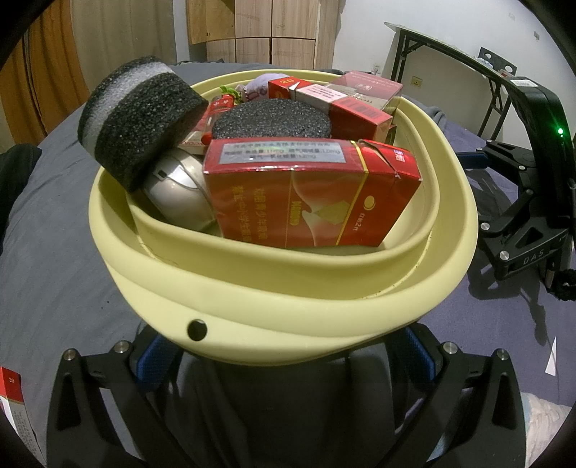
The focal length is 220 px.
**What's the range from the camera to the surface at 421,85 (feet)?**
4.3 feet

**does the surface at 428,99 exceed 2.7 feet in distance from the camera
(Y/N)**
Y

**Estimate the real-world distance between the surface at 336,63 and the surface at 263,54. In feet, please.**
2.2 feet

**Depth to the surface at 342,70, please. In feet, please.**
5.1 feet

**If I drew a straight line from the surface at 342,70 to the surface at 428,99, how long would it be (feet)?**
2.8 feet

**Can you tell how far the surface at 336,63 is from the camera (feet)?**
5.0 feet

